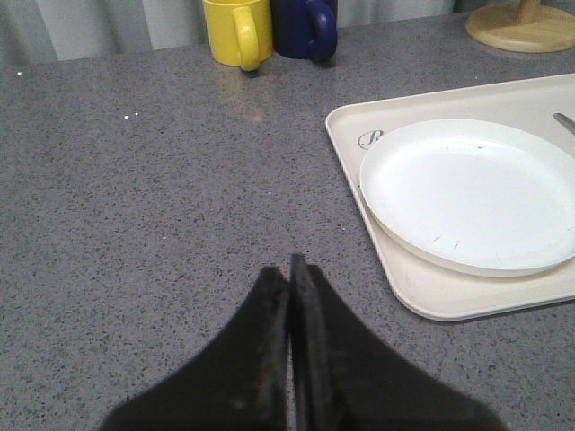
**Question:** Distance from camera to point (552, 233) minus distance to point (473, 389): what is it in inches? Just the number.
**Answer:** 3.1

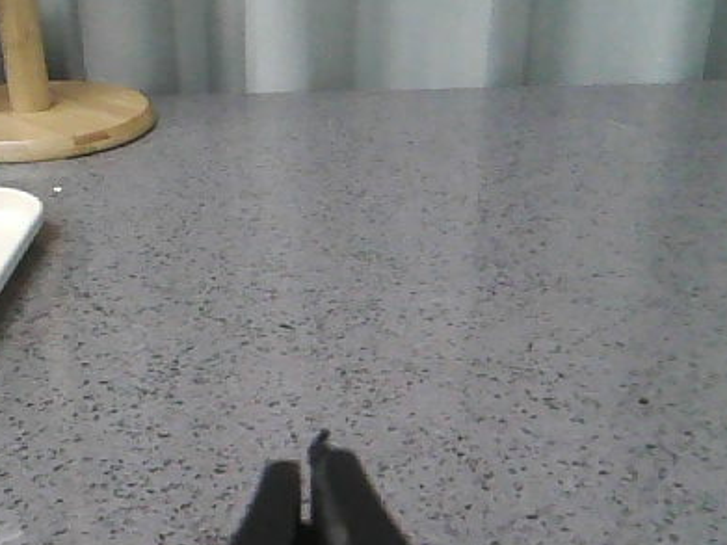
**Question:** Distance from camera to point (424, 53) minus distance to point (356, 227): what is it in inches? Just the number.
**Answer:** 9.2

